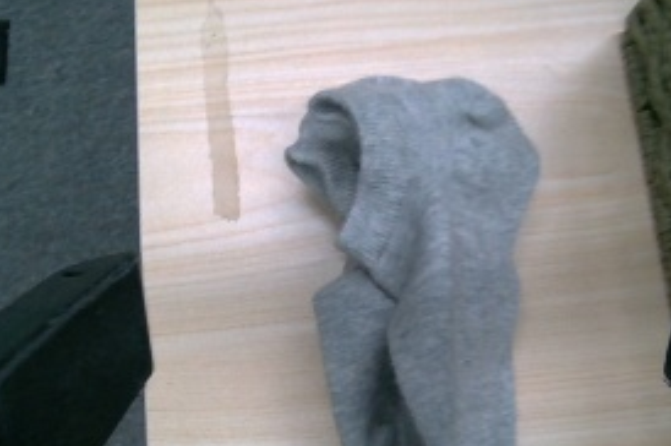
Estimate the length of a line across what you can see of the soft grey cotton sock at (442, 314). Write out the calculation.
Real size: about 6.6 cm
Opposite edges: (317, 314), (515, 314)
Size in pixels = 515 - 317 = 198 px
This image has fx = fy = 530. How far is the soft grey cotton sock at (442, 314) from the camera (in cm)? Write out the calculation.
Distance from the camera = focal length * real size / size in pixels = 530 * 6.6 / 198 = 17.7 cm
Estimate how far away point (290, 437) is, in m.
0.178
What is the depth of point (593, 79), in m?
0.199
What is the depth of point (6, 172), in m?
0.862
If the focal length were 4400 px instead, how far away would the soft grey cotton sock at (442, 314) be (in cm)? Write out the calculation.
Distance from the camera = focal length * real size / size in pixels = 4400 * 6.6 / 198 = 146.7 cm
